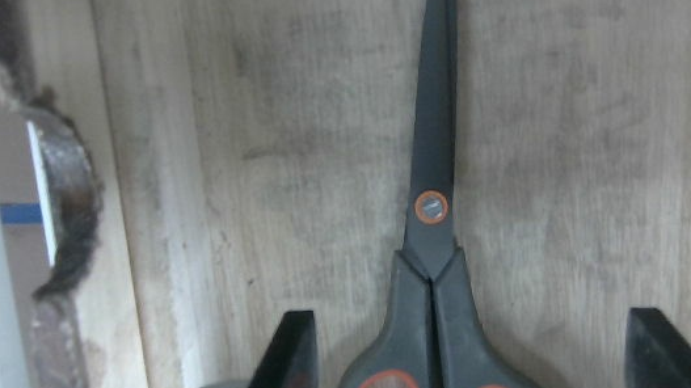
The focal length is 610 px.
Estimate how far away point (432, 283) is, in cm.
19.8
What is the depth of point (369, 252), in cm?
20.2
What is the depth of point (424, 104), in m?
0.192
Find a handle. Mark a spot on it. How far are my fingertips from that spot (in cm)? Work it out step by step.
Where the fingertips would meet: at (473, 323), depth ≈ 15.9 cm
Handle: at (399, 354), depth ≈ 19.8 cm
Ahead = object depth − fingertip depth = 19.8 − 15.9 = 3.9 cm
Right of the fingertips ≈ -2.1 cm
Down from the fingertips ≈ 1.9 cm
Total distance = √(ahead² + right² + down²) = √(3.9² + (-2.1)² + 1.9²) = 4.8 cm
